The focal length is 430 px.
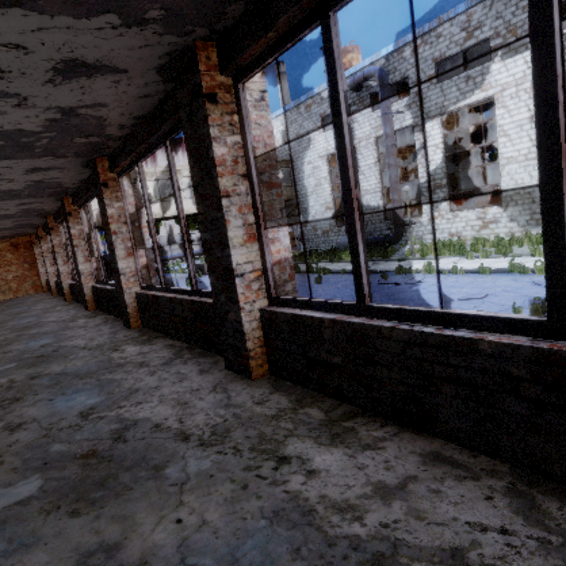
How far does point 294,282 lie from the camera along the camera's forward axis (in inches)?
180

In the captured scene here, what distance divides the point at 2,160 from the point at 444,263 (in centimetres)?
1644

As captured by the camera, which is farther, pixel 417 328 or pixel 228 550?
pixel 417 328

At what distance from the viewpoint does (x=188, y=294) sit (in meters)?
6.07

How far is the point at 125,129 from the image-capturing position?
6163mm

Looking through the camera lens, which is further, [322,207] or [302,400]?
[322,207]

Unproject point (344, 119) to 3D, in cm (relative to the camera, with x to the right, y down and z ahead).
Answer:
(41, -112, 310)

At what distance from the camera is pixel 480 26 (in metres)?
21.6

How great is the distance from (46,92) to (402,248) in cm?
2216

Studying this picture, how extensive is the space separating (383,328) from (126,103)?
163 inches

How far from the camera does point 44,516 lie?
2.42m

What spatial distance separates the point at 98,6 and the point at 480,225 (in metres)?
23.3

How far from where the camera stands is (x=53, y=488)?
2724mm

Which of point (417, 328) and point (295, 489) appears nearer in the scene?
point (295, 489)

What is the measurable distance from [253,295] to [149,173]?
26611mm

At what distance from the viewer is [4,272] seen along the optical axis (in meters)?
22.1

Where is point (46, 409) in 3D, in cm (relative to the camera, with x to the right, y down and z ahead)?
(-247, 132, 424)

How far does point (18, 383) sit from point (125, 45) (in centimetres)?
433

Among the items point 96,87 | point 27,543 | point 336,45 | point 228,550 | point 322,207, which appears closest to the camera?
point 228,550

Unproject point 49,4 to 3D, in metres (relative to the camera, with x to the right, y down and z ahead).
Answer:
(-1.60, -1.90, 2.87)

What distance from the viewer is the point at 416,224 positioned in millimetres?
26516

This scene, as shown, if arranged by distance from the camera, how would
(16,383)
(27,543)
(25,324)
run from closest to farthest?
1. (27,543)
2. (16,383)
3. (25,324)

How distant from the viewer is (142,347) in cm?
640
